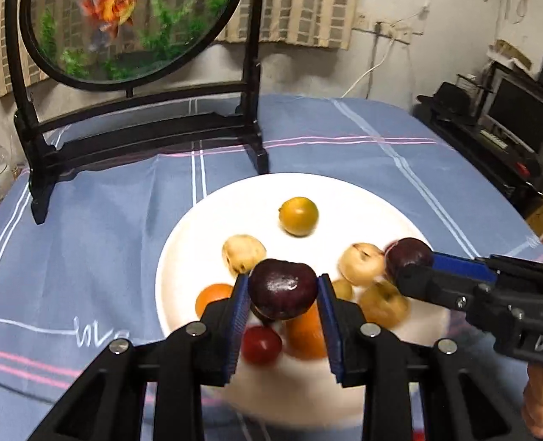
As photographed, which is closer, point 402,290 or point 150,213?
point 402,290

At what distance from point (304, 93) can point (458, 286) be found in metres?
1.063

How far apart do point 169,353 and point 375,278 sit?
0.615 ft

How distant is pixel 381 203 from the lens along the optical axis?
0.274m

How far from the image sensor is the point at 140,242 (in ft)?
0.790

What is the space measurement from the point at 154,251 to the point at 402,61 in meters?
1.288

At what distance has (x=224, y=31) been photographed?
0.713m

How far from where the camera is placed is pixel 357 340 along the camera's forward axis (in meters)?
0.075

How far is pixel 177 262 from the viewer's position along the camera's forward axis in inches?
8.31

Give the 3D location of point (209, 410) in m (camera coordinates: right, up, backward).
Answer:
(-0.046, -0.138, -0.148)

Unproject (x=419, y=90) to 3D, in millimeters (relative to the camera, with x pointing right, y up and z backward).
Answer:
(761, 672, -1072)

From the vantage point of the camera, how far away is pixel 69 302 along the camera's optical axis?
0.603 ft

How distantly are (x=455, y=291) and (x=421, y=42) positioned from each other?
1353 millimetres

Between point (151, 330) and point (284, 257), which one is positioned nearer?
point (151, 330)

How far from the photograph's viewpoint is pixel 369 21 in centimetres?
80.5

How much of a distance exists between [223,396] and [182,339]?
9.4 cm

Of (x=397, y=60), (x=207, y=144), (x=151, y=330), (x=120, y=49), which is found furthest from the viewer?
(x=397, y=60)

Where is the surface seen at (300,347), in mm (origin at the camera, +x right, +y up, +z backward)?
(19, -87, -163)

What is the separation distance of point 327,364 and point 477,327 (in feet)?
0.404

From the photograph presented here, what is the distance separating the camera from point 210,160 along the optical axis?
370 millimetres

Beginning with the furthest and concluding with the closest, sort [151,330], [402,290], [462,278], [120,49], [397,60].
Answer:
[397,60], [120,49], [151,330], [402,290], [462,278]

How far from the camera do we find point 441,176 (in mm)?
367
